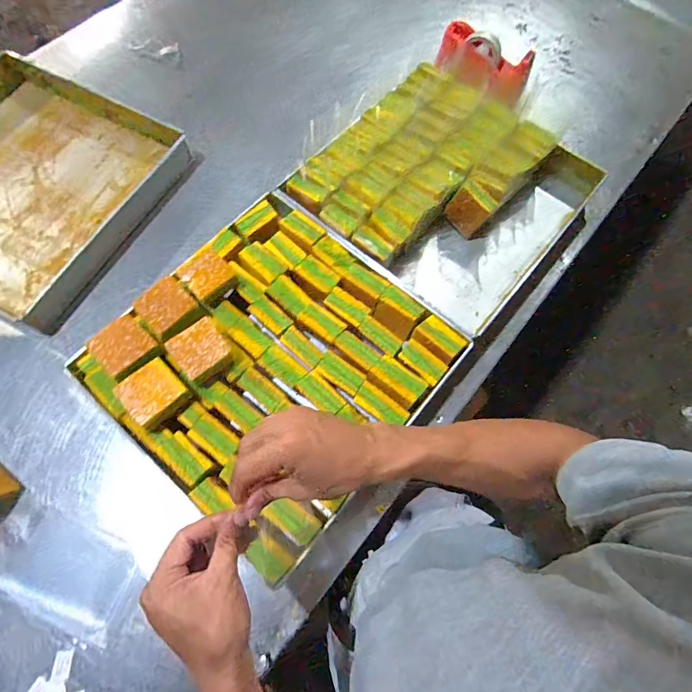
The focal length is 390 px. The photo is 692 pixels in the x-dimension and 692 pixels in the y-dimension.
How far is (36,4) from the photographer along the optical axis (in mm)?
1178

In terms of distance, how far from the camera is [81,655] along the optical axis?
1.688ft

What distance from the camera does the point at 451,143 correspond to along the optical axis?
73.3cm

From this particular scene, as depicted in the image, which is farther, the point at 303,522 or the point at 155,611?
the point at 303,522

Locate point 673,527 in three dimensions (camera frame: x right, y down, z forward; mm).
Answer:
(178, 99, 213)

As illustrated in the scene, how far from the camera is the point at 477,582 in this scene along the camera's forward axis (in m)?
0.325

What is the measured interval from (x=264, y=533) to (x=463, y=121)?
788 millimetres

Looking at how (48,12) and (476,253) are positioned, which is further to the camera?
(48,12)

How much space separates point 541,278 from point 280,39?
2.764 feet

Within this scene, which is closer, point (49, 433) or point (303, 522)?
point (303, 522)

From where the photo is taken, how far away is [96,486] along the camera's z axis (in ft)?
1.957

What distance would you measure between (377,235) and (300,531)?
473mm

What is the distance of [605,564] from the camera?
23.0cm

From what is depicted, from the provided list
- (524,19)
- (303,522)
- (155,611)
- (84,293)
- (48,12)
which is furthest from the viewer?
(48,12)

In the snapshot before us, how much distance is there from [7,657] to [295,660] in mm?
360

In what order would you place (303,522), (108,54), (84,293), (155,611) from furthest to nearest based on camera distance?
1. (108,54)
2. (84,293)
3. (303,522)
4. (155,611)

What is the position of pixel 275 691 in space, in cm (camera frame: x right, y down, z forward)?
(-8.8, 43.4, 49.4)

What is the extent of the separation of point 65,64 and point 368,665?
120.8cm

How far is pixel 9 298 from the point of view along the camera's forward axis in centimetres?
67.8

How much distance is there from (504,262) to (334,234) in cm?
33.0

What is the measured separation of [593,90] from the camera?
94.2 cm

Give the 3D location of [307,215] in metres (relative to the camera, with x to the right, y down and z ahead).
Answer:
(-0.066, -0.227, 0.681)

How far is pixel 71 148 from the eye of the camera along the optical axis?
31.54 inches
